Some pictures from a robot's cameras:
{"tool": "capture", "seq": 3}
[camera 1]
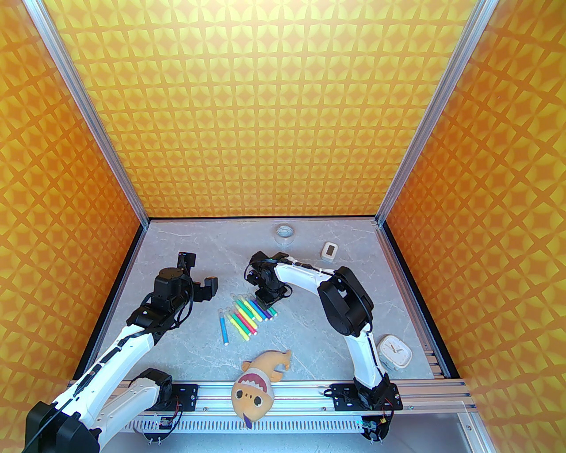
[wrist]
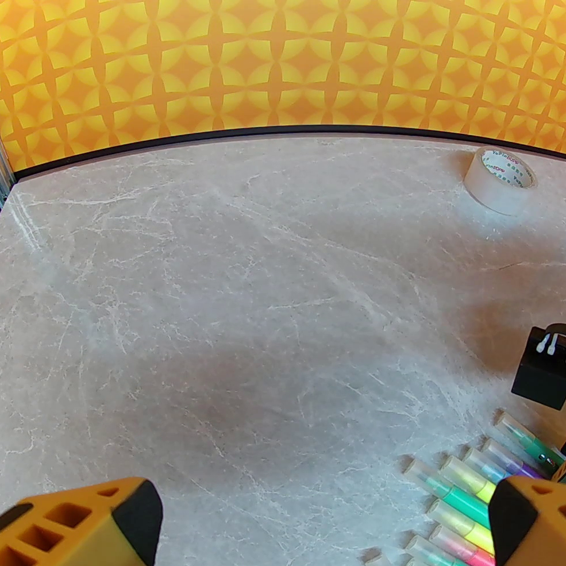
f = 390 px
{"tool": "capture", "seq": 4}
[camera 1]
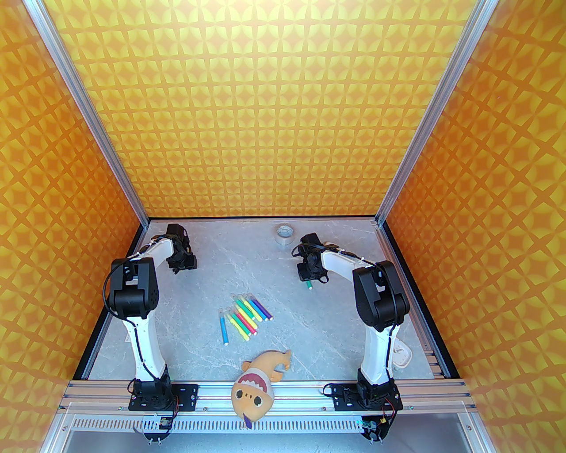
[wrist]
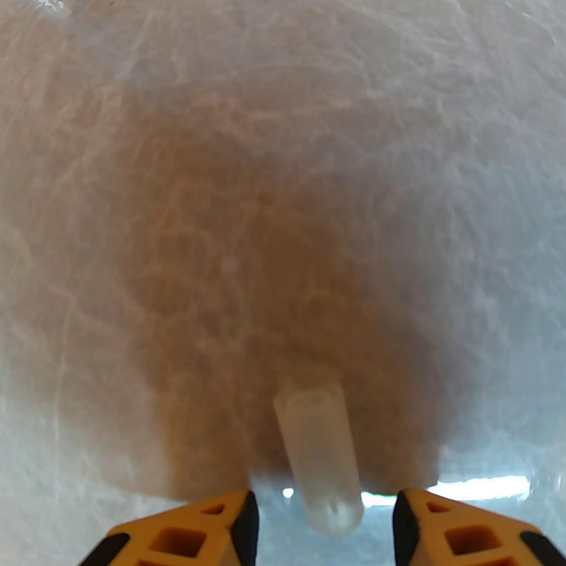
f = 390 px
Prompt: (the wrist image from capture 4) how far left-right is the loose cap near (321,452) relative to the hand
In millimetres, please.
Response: 7 right

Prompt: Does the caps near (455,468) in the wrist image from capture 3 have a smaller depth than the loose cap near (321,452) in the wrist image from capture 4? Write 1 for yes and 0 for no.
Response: 0

